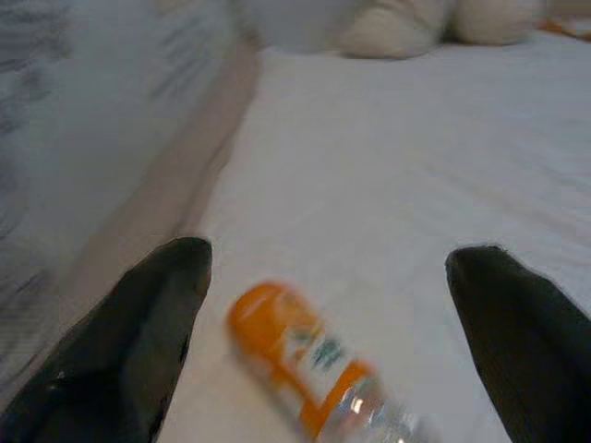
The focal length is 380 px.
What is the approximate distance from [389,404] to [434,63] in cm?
84.7

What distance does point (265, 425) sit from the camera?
0.795 feet

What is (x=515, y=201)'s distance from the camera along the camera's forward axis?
42.2 centimetres

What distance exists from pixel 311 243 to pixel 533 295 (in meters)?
0.318

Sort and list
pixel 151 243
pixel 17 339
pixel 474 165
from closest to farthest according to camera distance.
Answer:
pixel 17 339, pixel 151 243, pixel 474 165

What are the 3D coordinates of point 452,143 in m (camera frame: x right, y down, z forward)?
(0.223, -0.115, 0.550)

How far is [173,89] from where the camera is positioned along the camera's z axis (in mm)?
517

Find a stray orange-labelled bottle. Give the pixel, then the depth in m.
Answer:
[314,368], 0.225 m

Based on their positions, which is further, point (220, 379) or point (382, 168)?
point (382, 168)

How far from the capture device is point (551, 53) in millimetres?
878

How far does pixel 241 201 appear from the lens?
18.37 inches

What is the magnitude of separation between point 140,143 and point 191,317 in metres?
0.370

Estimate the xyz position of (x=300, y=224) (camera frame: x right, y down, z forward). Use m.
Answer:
(-0.001, 0.004, 0.415)

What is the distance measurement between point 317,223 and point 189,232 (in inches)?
5.76

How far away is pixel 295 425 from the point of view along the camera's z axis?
0.789 ft

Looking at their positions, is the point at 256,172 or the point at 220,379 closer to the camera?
the point at 220,379

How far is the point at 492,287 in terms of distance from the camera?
3.14 inches

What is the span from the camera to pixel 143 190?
1.321 feet
